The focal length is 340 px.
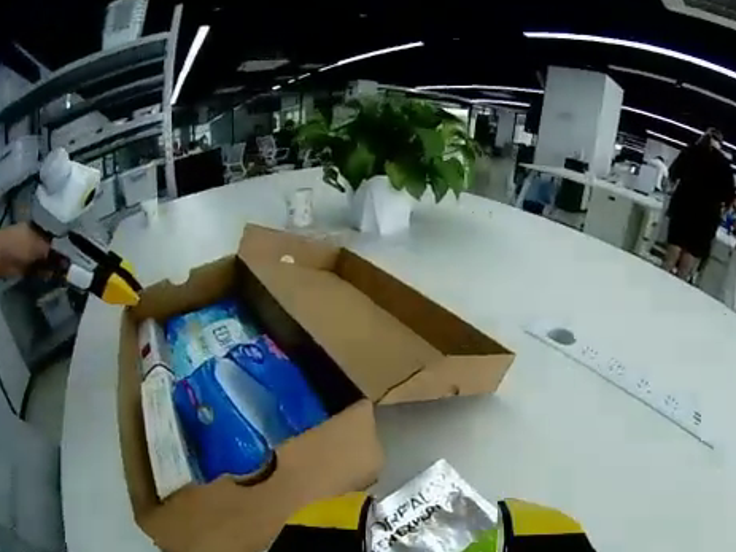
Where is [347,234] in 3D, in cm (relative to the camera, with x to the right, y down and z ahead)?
(-4.5, -8.9, 72.1)

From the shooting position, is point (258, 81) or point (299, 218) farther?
point (258, 81)

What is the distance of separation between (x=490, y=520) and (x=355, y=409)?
0.129 meters

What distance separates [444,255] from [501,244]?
0.554ft

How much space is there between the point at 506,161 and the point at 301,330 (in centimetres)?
593.8

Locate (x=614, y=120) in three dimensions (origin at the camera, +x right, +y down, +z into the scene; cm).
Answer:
(388.2, -294.4, 417.2)

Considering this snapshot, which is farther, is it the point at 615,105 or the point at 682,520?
the point at 615,105

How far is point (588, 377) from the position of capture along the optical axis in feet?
0.996

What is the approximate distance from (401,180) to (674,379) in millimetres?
546

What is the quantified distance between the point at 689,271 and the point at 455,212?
7.571ft

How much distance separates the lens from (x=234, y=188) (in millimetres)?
1412

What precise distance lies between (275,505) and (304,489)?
0.020 m

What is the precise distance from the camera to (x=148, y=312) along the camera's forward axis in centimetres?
33.8

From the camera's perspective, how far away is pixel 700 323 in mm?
408

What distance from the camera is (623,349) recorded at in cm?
34.8

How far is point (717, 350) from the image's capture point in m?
0.329

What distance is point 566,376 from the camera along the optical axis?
0.310 metres

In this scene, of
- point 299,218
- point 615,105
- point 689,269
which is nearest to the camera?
point 299,218

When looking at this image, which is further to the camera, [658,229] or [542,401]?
[658,229]

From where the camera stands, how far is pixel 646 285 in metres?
0.544

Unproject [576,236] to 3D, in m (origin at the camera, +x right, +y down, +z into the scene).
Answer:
(0.565, -0.134, 0.806)

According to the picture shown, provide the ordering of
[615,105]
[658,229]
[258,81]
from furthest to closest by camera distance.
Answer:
[258,81] → [615,105] → [658,229]

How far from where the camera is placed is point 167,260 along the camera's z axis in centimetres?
66.4
